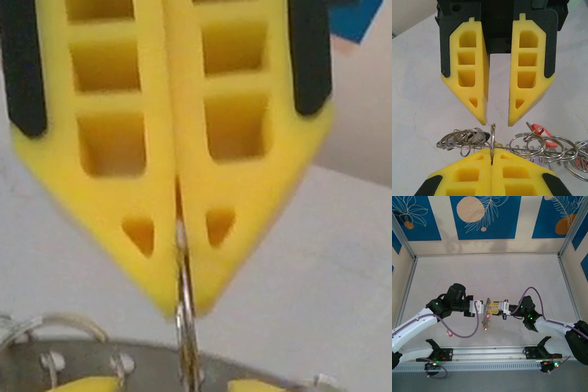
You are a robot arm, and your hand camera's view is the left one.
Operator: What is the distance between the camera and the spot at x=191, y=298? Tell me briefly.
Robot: Roughly 104mm.
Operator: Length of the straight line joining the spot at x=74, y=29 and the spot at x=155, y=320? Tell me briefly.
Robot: ~337mm
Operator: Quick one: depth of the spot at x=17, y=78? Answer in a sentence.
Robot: It's roughly 101mm from the lens.
